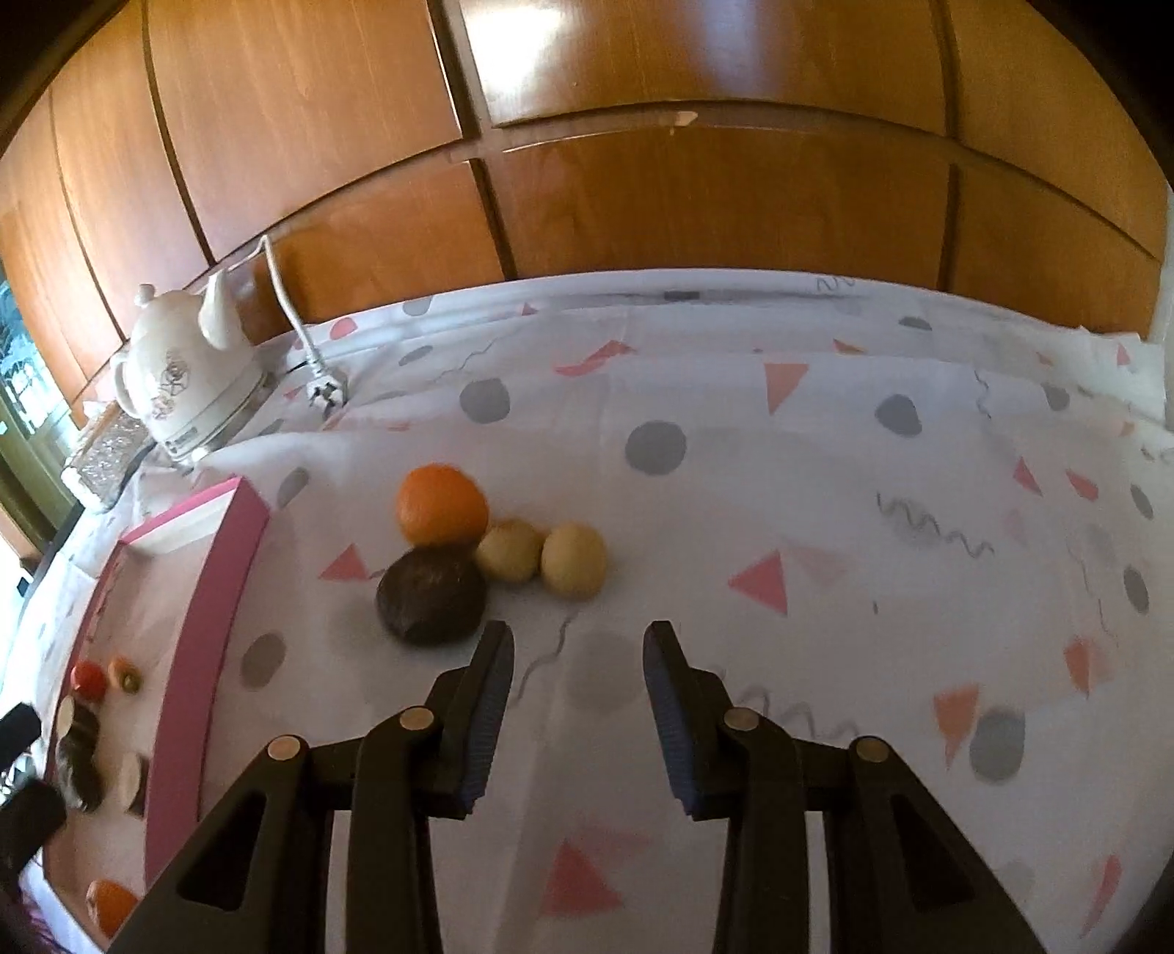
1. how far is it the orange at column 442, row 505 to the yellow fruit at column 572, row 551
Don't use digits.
fifty-five millimetres
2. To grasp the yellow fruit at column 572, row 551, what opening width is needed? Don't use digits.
twenty-four millimetres
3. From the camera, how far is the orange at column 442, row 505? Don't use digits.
one hundred seventy-one millimetres
